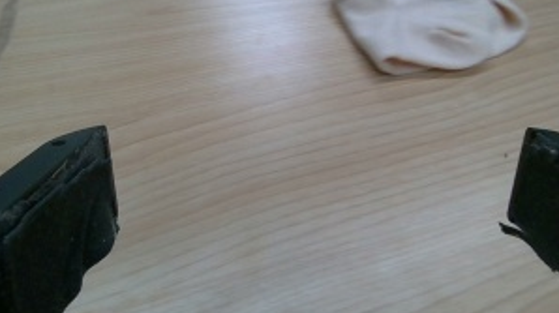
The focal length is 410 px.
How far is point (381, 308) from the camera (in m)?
0.14
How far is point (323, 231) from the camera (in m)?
0.15
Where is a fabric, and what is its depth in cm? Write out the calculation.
Location: (443, 23)
Edge pixels: (338, 12), (525, 35)
Size in the image = √((525 − 338)² + (35 − 12)²) = 188 px
Physical size ≈ 10.7 cm
Depth = focal length × physical size ÷ size in the image = 410 × 10.7 ÷ 188 = 23.3 cm
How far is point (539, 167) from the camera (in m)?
0.08
